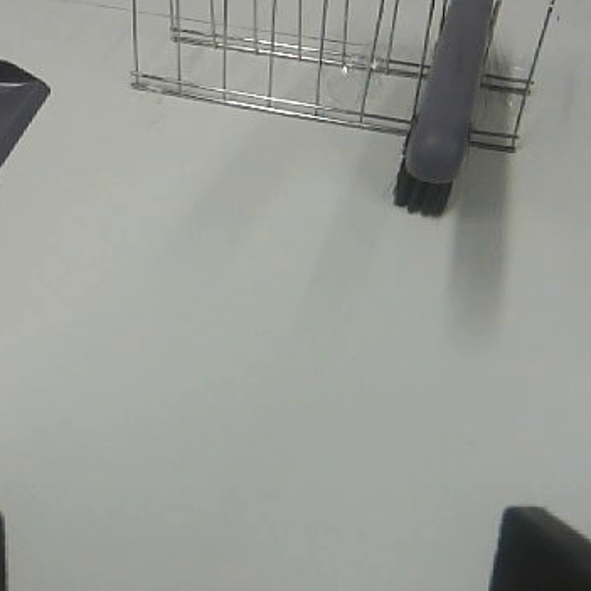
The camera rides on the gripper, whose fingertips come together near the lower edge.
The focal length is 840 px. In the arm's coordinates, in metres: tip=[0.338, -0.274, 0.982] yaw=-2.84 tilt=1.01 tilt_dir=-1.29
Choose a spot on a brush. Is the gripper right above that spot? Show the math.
Brush: at (450, 83)
Going straight down, the gripper lands: below the image
Offset right in the image ≈ 0.125 m
Offset up in the image ≈ 0.352 m
Image right, in the arm's axes = (cos(yaw), sin(yaw)) = (cos(-2.84), sin(-2.84)) = (-0.955, -0.297)
Image up, in the arm's axes = (-sin(yaw), cos(yaw)) = (0.297, -0.955)
Move = offset right × image right + offset up × image up = 0.125 × (-0.955, -0.297) + 0.352 × (0.297, -0.955) = (-0.015, -0.373) m
New position = tip + move = (0.338, -0.274) + (-0.015, -0.373) = (0.323, -0.647) m
Distance to move = √((-0.015)² + (-0.373)²) = 0.373 m
Lined up (within 0.02 m)? 0.373 ≥ 0.02, so no
